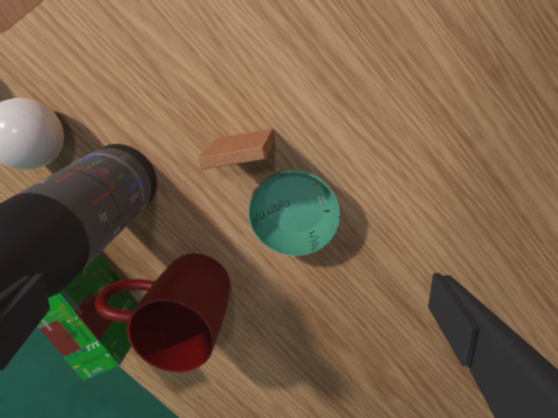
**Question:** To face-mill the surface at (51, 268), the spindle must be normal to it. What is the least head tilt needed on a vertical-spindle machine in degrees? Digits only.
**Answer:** 65

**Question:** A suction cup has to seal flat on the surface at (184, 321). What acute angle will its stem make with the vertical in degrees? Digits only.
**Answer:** 85

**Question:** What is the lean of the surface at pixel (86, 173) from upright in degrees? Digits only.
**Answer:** 0

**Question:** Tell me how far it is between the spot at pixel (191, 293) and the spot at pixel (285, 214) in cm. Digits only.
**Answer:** 10.3

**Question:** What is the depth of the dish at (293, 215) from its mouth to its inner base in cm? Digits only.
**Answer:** 2.4

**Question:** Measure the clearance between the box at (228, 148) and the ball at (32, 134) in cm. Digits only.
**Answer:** 12.2

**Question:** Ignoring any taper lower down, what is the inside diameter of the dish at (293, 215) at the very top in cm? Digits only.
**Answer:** 7.2

